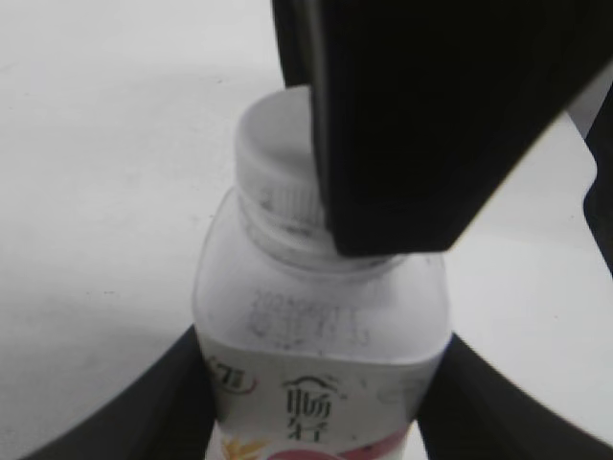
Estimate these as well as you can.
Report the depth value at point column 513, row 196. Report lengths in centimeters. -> 25.7 centimeters
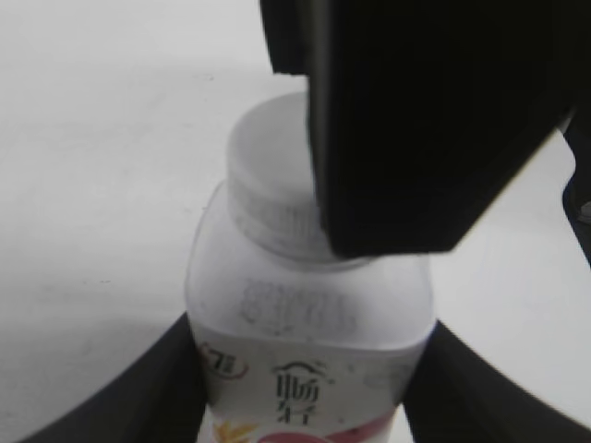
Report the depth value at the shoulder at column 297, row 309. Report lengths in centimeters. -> 8.7 centimeters
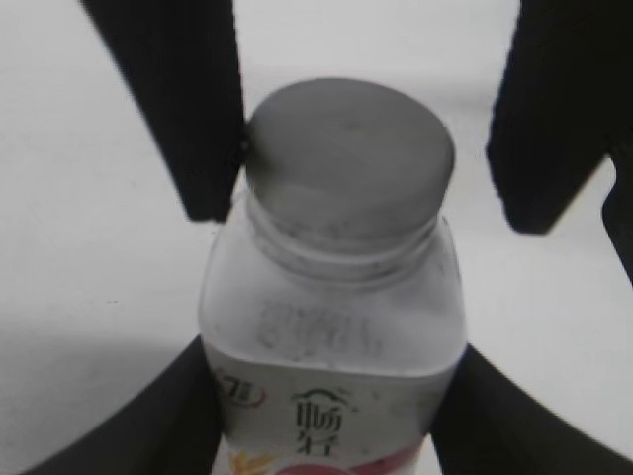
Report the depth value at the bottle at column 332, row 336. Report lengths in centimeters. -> 8.6 centimeters
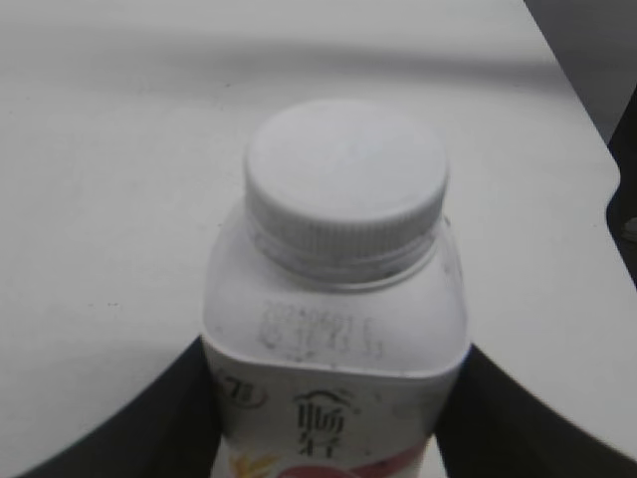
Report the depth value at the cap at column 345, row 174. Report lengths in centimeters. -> 8.4 centimeters
